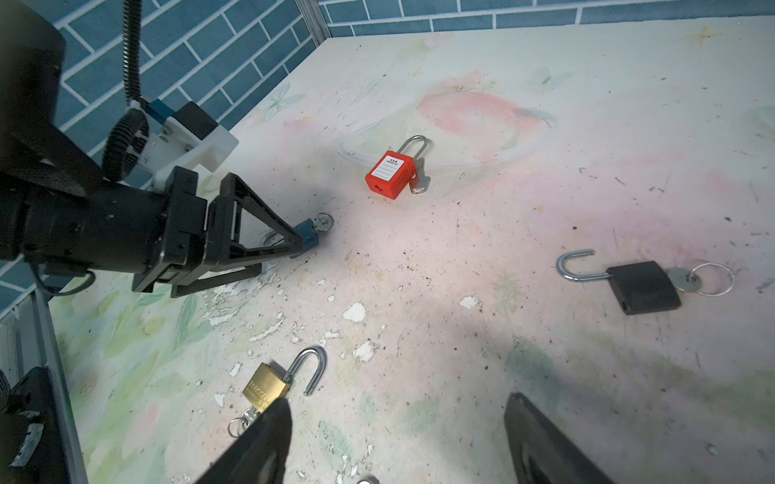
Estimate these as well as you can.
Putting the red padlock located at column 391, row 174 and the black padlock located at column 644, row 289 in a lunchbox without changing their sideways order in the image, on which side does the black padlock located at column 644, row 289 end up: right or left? right
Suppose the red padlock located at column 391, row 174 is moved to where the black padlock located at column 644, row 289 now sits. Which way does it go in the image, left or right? right
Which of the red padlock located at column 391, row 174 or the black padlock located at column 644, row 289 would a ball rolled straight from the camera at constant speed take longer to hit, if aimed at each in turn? the red padlock
